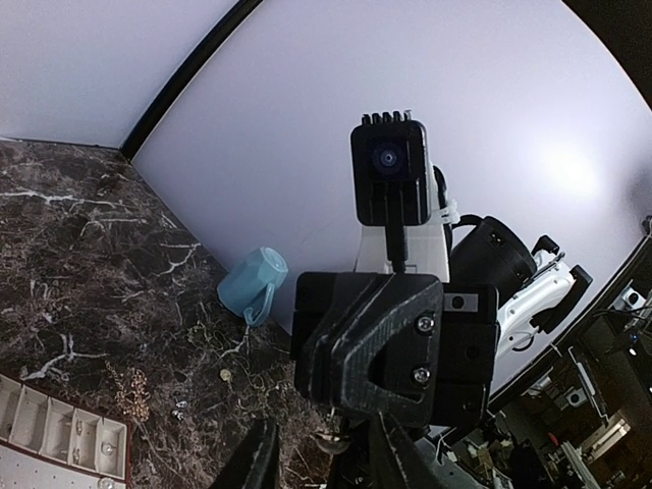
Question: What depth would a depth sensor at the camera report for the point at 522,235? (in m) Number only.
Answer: 0.613

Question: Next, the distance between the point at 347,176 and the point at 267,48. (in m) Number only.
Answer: 0.332

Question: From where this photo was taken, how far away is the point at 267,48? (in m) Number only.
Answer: 0.659

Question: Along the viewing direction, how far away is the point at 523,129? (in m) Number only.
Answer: 0.583

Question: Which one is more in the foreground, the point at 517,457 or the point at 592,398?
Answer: point at 592,398

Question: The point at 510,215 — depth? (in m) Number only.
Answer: 0.612

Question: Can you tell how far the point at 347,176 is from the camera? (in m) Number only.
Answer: 0.664

